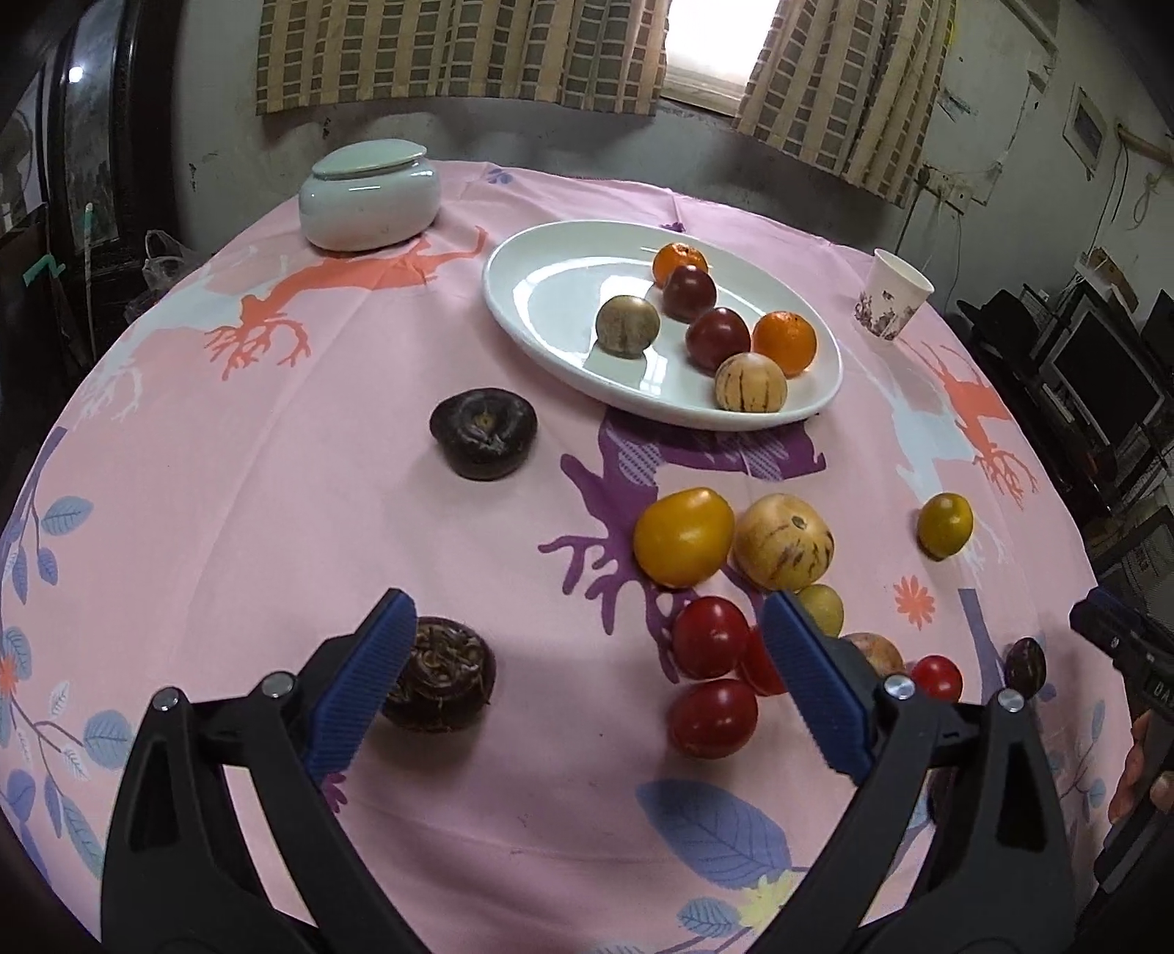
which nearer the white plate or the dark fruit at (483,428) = the dark fruit
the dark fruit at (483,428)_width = 5 cm
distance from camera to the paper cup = 32 cm
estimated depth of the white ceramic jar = 29 cm
